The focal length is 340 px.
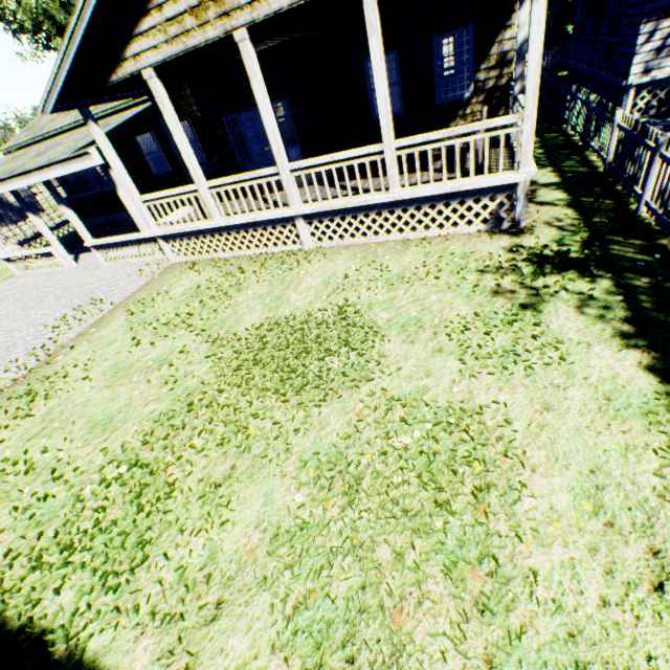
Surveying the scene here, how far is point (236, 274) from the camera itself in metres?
8.87

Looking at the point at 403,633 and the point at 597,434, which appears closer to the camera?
the point at 403,633

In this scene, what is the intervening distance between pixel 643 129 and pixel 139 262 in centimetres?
1400

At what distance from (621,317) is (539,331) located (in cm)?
103

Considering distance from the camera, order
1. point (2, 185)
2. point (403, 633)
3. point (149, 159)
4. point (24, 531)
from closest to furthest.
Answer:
1. point (403, 633)
2. point (24, 531)
3. point (2, 185)
4. point (149, 159)

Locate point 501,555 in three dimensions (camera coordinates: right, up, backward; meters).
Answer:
(1.38, -1.83, -2.78)

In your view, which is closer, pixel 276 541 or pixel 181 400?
pixel 276 541

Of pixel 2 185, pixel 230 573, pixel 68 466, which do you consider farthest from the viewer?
pixel 2 185

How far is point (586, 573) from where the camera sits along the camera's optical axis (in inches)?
101

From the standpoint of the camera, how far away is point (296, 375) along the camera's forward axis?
5055mm

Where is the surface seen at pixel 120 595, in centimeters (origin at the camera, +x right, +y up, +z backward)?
(-207, -252, -324)

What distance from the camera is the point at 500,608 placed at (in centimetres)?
252

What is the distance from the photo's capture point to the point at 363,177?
9492mm

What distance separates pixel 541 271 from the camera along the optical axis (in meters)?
5.57

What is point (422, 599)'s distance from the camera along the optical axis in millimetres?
2682

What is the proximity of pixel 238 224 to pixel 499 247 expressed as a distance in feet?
21.7

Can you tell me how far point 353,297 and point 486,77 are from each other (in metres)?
8.15

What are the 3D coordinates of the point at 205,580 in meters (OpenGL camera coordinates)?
(-1.23, -2.34, -3.19)

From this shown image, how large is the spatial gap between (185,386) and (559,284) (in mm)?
6207

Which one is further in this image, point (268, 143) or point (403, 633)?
point (268, 143)

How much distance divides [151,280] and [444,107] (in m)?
10.3

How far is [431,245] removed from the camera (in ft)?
24.3

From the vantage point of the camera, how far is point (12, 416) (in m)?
6.23
